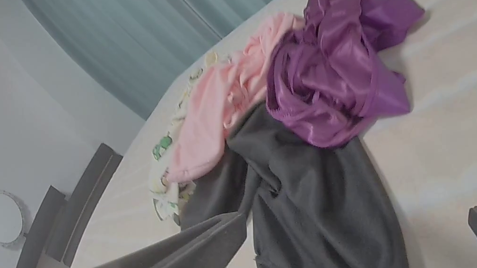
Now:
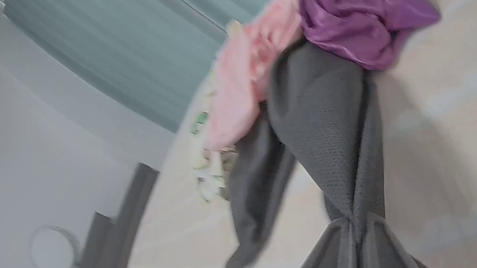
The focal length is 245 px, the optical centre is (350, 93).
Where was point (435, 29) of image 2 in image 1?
[405, 119]
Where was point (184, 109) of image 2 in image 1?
[155, 101]
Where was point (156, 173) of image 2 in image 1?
[118, 158]
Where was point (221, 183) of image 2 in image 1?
[175, 210]
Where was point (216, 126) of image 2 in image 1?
[178, 159]
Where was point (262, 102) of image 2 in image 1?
[227, 147]
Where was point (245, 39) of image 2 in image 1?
[220, 82]
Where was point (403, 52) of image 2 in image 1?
[369, 134]
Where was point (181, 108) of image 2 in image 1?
[154, 96]
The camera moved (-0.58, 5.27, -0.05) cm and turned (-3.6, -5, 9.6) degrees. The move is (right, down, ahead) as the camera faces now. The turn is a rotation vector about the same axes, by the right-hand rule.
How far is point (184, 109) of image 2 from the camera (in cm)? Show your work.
Same point in image 1: (155, 101)
Lens distortion: too large to triangulate
Depth by eye ≈ 218.1 cm
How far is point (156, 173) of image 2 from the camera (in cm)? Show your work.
Same point in image 1: (118, 158)
Lens distortion: too large to triangulate
Depth by eye ≈ 202.2 cm
